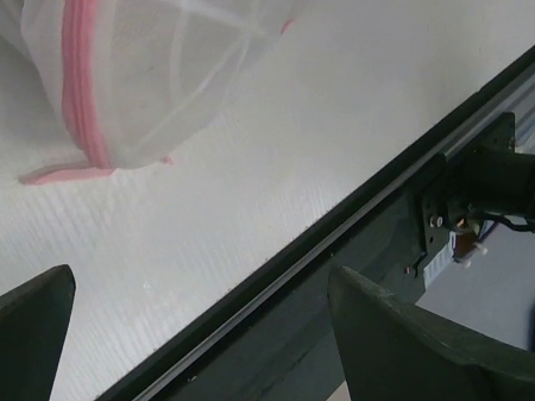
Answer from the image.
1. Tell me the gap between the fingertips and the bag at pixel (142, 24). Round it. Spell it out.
eight centimetres
